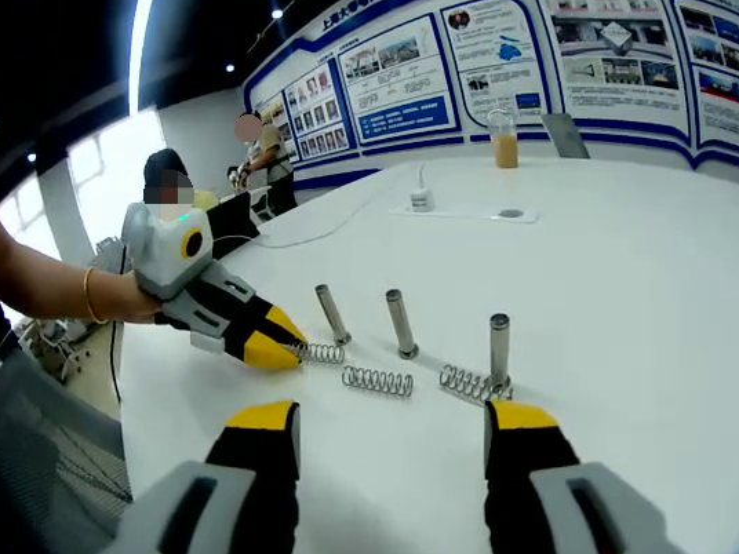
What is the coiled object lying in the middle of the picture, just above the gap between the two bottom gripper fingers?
It is a metal spring.

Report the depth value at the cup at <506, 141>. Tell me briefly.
About 67.4 cm from the camera.

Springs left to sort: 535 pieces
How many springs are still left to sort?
There are 535 pieces left to sort.

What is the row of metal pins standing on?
The white table.

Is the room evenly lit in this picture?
No, the windows on the left are very bright while the ceiling is quite dark.

